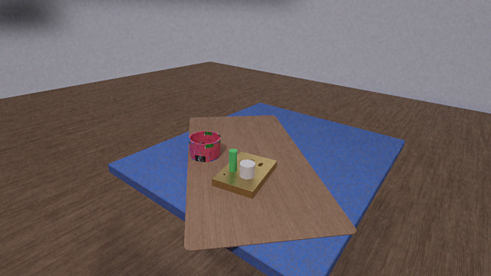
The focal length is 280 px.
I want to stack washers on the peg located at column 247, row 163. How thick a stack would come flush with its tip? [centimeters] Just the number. 3
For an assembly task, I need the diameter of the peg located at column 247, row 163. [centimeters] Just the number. 4
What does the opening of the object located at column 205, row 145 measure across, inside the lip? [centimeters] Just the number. 8
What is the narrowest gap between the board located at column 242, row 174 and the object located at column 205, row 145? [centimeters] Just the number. 5
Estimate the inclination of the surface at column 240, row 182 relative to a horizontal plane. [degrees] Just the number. 2
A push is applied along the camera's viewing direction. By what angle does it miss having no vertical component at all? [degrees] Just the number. 25
